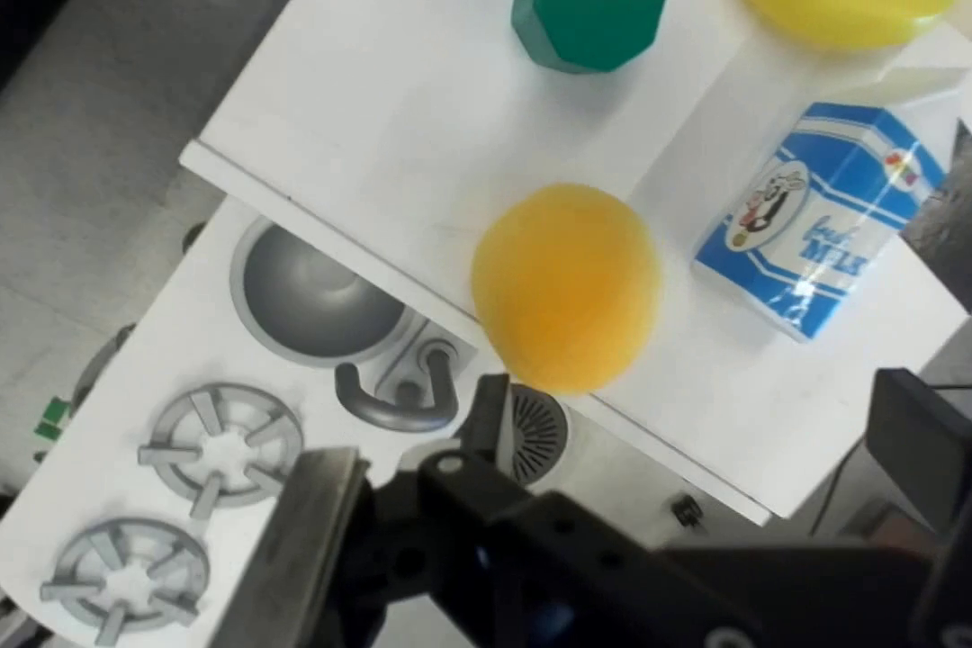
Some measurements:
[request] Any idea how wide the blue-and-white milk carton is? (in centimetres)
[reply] 5.3 centimeters.
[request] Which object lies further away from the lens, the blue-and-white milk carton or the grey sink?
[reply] The grey sink.
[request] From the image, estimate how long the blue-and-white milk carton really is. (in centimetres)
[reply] 10.9 centimeters.
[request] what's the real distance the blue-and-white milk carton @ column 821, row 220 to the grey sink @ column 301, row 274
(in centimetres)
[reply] 53.4 centimeters.
